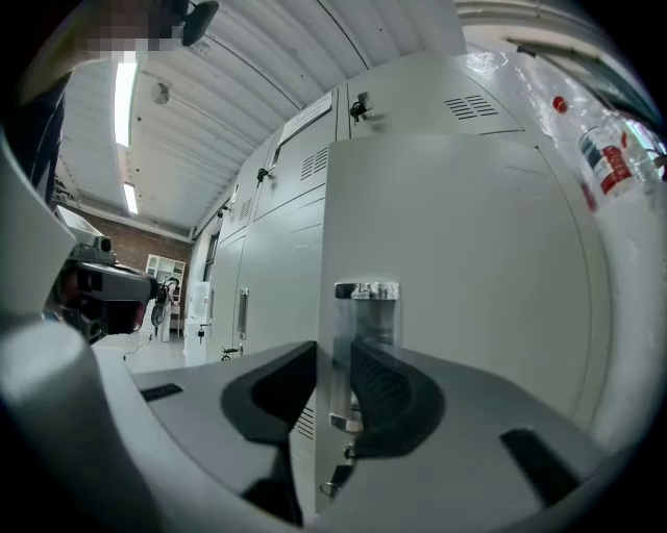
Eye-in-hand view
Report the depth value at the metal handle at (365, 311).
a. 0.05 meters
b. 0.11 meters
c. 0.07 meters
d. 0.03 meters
b
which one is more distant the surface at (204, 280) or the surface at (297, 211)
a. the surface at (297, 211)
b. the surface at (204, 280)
b
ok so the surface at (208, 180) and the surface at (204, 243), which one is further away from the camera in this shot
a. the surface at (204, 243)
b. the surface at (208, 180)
a
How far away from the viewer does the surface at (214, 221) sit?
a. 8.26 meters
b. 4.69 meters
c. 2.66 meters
c
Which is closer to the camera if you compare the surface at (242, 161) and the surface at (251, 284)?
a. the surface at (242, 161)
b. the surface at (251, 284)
b
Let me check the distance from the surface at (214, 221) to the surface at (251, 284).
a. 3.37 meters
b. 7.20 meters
a
